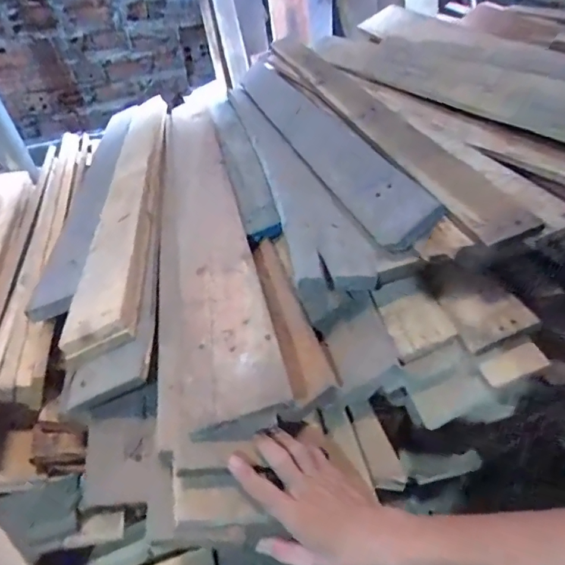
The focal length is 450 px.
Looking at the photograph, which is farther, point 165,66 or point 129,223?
point 165,66

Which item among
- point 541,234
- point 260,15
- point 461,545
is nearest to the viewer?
point 461,545

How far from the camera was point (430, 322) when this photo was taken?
0.60m

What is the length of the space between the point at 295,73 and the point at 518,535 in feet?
3.67

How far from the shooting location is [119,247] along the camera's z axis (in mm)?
729

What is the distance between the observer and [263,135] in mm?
1093

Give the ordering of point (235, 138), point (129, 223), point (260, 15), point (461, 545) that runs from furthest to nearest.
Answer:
point (260, 15), point (235, 138), point (129, 223), point (461, 545)

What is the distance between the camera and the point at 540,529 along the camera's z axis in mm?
410

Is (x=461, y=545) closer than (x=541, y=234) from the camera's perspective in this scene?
Yes

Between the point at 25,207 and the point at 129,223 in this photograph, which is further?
the point at 25,207

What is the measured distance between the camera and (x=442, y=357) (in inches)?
23.41

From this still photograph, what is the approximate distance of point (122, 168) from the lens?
102.1 centimetres

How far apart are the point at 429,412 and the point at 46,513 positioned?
2.007 ft

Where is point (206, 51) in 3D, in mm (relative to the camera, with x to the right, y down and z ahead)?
(-309, -941, 1819)

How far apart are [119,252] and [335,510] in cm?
50.3

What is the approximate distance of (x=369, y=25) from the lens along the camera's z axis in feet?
4.86

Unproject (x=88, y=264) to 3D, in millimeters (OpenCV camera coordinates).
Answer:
(-327, -31, 751)

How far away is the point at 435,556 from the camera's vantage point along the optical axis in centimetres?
41.7

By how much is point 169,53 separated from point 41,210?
39.76 inches

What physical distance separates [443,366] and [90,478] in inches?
19.16

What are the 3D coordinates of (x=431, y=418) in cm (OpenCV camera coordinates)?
(20.4, 18.7, 61.3)

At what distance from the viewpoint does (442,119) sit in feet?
2.72

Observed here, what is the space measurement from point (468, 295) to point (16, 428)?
0.72 metres
